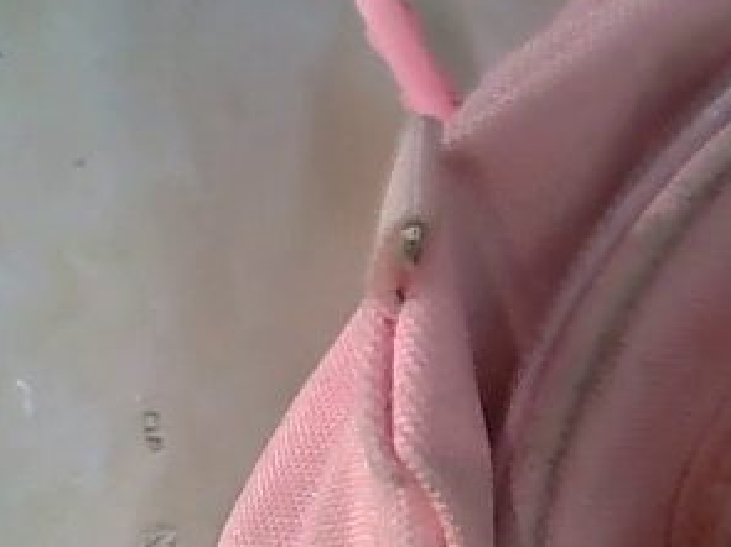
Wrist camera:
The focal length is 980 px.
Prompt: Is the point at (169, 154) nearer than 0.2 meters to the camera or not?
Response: yes

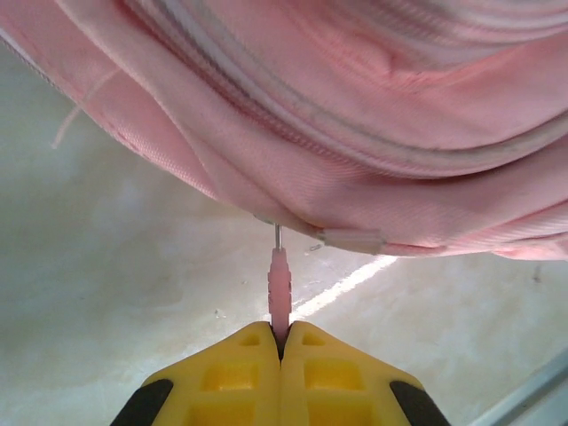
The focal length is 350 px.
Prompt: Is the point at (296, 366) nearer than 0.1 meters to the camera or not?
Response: yes

